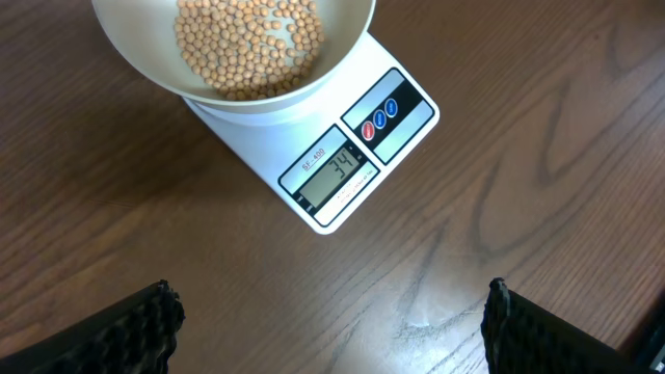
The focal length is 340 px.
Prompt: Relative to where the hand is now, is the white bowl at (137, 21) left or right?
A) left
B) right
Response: A) left

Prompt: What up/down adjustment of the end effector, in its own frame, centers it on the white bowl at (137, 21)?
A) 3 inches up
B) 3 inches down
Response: A) 3 inches up

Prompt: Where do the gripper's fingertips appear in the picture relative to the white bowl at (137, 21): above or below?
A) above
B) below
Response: B) below

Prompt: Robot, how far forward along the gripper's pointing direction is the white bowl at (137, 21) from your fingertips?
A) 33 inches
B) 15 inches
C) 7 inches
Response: C) 7 inches

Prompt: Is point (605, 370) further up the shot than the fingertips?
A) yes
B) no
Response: B) no

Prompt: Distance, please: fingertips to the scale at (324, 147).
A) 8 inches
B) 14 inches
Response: A) 8 inches

